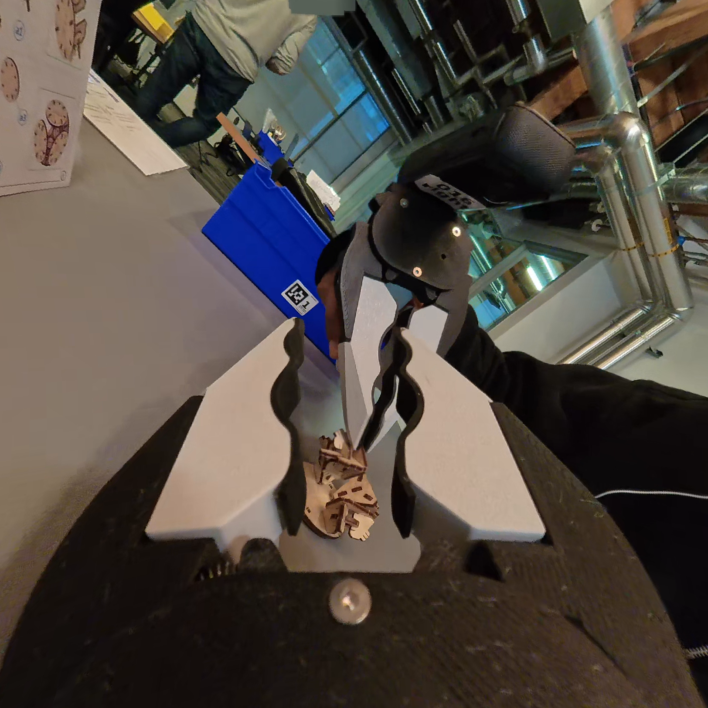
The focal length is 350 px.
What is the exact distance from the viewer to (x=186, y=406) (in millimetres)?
92

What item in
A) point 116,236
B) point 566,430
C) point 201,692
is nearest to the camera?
point 201,692

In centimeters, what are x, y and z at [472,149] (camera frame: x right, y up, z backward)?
(5.2, 8.9, -15.6)

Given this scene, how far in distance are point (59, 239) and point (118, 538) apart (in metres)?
0.207

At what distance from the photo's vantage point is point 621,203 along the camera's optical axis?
253.7 cm

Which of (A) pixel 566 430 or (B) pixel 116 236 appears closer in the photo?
(B) pixel 116 236

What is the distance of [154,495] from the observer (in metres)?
0.068

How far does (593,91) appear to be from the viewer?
2317 mm

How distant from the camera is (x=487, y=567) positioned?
6.1cm

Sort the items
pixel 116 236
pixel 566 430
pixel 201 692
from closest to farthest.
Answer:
1. pixel 201 692
2. pixel 116 236
3. pixel 566 430

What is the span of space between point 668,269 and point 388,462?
3.144 meters

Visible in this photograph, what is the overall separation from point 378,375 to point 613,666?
6.49 inches

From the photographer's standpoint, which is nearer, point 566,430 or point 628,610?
point 628,610

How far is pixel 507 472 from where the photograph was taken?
7.4cm

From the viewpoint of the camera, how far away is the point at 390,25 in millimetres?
4225

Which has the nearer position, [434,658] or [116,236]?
[434,658]

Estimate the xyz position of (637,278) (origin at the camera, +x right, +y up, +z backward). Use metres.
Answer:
(2.293, 0.608, -2.846)

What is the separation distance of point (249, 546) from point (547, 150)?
17.5 centimetres

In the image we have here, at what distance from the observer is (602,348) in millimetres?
3047

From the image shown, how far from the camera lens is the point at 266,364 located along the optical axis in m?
0.107

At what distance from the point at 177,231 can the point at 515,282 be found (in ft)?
15.427

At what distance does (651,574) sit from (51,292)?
44.4cm

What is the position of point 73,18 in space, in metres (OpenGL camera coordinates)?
(-0.145, 0.173, -0.187)
